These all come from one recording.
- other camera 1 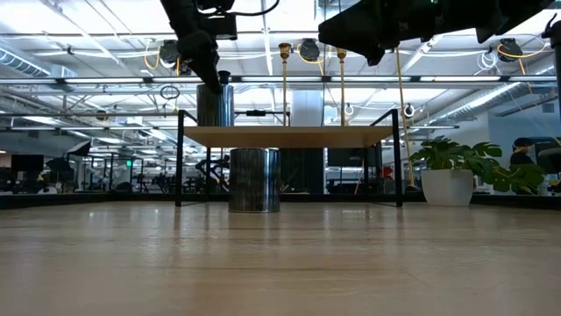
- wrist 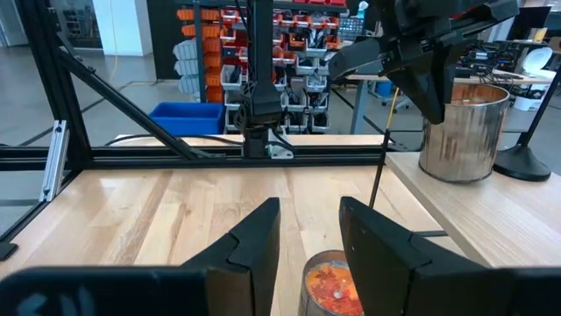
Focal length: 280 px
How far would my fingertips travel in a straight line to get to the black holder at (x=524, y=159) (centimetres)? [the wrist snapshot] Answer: About 37.5 cm
